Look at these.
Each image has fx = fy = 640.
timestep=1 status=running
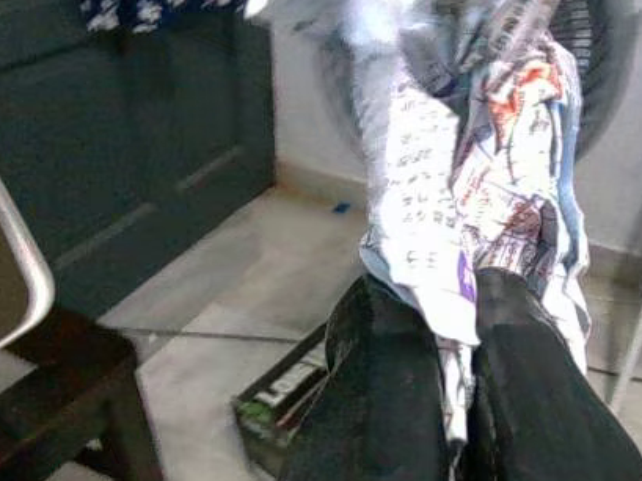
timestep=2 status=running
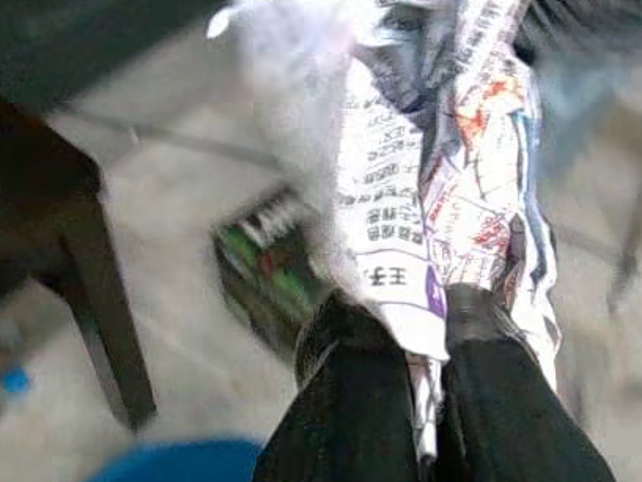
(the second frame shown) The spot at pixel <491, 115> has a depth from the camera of 0.09 m.
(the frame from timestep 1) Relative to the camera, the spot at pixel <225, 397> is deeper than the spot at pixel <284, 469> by 0.98 m.
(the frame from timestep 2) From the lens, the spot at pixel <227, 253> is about 0.78 m away.
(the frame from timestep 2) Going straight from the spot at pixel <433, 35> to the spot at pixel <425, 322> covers 0.05 m.
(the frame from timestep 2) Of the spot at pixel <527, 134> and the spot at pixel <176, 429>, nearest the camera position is the spot at pixel <527, 134>.
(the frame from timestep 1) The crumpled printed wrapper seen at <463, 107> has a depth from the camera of 0.10 m.
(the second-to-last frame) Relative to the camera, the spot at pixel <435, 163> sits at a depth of 0.09 m.
